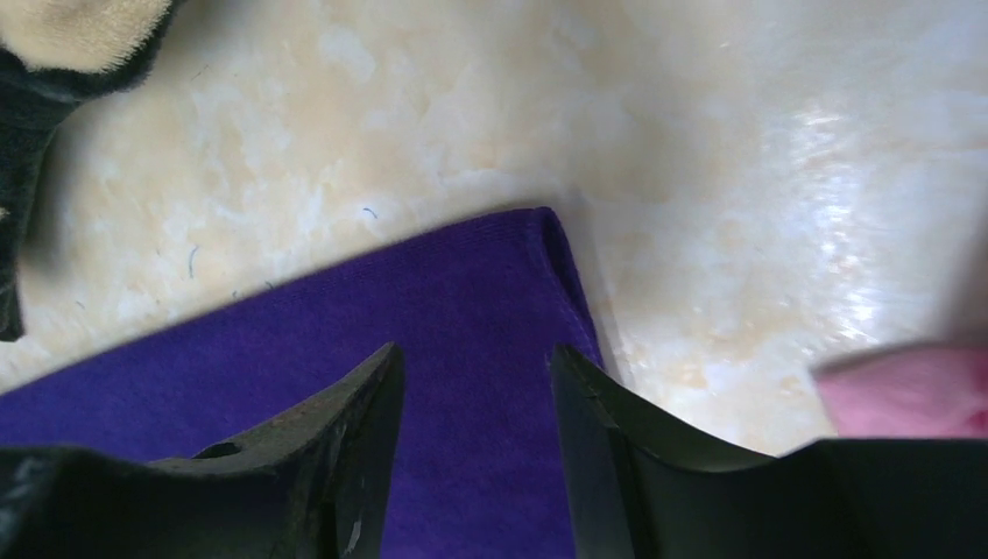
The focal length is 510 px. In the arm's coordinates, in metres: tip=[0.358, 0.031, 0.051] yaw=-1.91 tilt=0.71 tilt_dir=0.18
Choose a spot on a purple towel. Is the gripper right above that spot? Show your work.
Purple towel: pixel (467, 294)
Spot straight below the gripper: (523, 314)
Offset right in the picture ≈ -0.022 m
Offset up in the picture ≈ 0.005 m
Picture right, in the arm's axes = (cos(yaw), sin(yaw)) = (cos(-1.91), sin(-1.91)) = (-0.333, -0.943)
Picture up, in the arm's axes = (-sin(yaw), cos(yaw)) = (0.943, -0.333)
Move = offset right × picture right + offset up × picture up = -0.022 × (-0.333, -0.943) + 0.005 × (0.943, -0.333) = (0.012, 0.019) m
Goal = tip + move = (0.358, 0.031) + (0.012, 0.019) = (0.370, 0.050) m
Distance to move = √(0.012² + 0.019²) = 0.022 m
Lined up (within 0.02 m)? 0.022 ≥ 0.02, so no
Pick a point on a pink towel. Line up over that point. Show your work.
Pink towel: pixel (914, 393)
Spot straight below the gripper: (523, 314)
Offset right in the picture ≈ 0.115 m
Offset up in the picture ≈ -0.003 m
Picture right, in the arm's axes = (cos(yaw), sin(yaw)) = (cos(-1.91), sin(-1.91)) = (-0.333, -0.943)
Picture up, in the arm's axes = (-sin(yaw), cos(yaw)) = (0.943, -0.333)
Move = offset right × picture right + offset up × picture up = 0.115 × (-0.333, -0.943) + (-0.003) × (0.943, -0.333) = (-0.041, -0.107) m
Goal = tip + move = (0.358, 0.031) + (-0.041, -0.107) = (0.317, -0.076) m
Distance to move = √((-0.041)² + (-0.107)²) = 0.115 m
Lined up already (within 0.02 m)? 0.115 ≥ 0.02, so no
